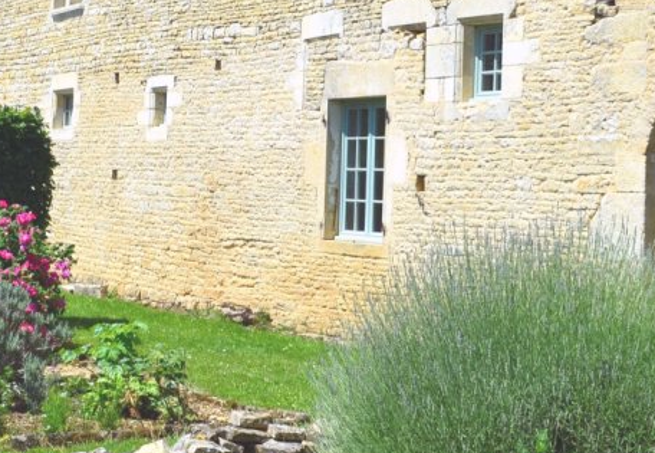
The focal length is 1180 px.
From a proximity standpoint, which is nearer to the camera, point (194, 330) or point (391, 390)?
point (391, 390)

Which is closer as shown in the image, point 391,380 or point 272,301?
point 391,380

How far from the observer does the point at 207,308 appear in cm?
1338

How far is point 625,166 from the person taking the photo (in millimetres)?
9326

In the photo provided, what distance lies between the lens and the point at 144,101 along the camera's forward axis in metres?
14.5

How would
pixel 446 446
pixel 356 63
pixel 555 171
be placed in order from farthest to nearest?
pixel 356 63, pixel 555 171, pixel 446 446

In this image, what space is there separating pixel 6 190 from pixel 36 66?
5078 millimetres

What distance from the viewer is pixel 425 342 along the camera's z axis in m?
5.17

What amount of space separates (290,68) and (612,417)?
26.4 ft

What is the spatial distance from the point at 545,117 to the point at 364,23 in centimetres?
238

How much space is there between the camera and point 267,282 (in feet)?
41.6

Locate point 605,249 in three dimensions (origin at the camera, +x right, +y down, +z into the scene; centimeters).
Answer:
(125, 10, 565)

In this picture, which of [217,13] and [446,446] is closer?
[446,446]

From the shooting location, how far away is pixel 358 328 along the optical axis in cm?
570

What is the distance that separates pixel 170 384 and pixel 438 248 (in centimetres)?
272

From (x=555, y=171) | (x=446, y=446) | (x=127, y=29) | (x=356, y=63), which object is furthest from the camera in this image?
(x=127, y=29)

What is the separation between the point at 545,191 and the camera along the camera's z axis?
9.94 meters

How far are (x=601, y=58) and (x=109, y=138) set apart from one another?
7.43 meters

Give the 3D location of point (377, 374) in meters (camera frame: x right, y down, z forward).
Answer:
(0.20, 0.63, 5.19)

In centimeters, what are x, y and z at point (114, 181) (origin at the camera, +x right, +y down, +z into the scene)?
(-275, -57, 1508)

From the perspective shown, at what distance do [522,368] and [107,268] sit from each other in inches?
432

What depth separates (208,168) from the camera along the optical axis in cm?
1341

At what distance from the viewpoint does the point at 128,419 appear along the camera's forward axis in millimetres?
7592
